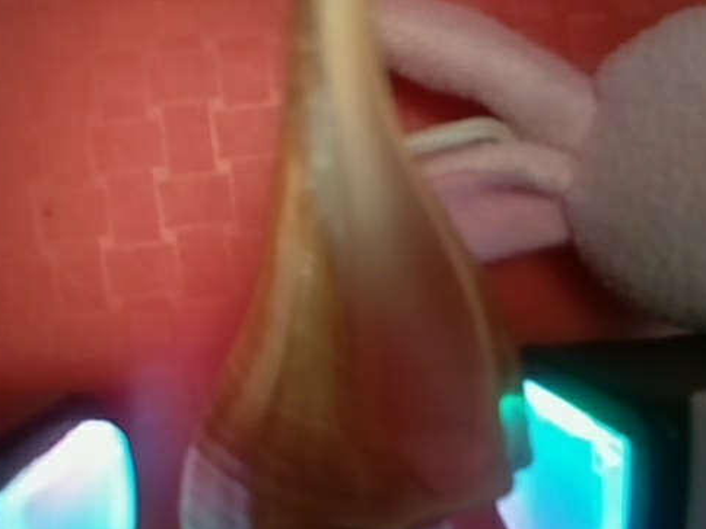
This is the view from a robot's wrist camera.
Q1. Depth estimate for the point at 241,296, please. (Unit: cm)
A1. 8.1

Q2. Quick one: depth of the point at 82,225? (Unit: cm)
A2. 7.7

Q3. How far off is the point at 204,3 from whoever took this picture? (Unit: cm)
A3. 7.9

